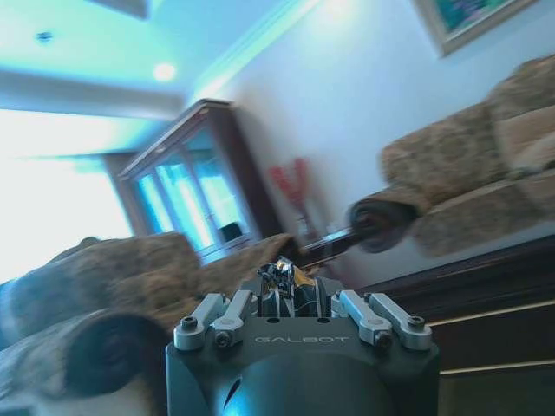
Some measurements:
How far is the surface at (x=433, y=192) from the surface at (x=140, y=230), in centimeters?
About 299.2 cm.
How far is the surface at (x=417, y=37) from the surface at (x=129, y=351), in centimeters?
About 259.6 cm.
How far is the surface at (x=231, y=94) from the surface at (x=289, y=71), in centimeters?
About 67.7 cm.
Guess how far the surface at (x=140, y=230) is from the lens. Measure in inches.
About 148.6 in.
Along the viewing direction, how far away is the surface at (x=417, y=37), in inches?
About 93.9 in.
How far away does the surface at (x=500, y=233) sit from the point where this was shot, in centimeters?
About 60.7 cm.
